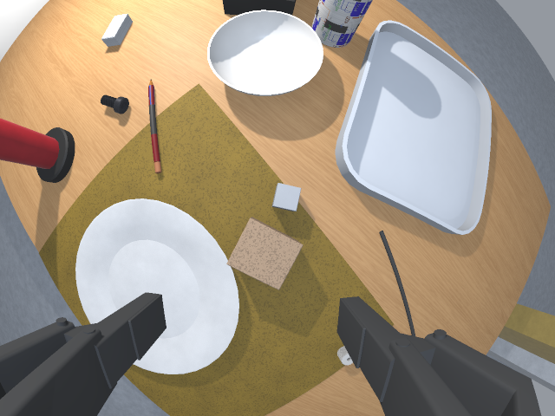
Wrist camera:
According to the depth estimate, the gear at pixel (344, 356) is 10.9 inches from the camera.
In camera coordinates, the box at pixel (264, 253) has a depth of 9.5 inches.
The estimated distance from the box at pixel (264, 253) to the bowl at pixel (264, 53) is 10.9 inches.
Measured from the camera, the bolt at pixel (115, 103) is 10.3 inches away.
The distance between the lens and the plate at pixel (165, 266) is 11.0 inches.
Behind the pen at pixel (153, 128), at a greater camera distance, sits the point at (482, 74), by 40.3 inches.
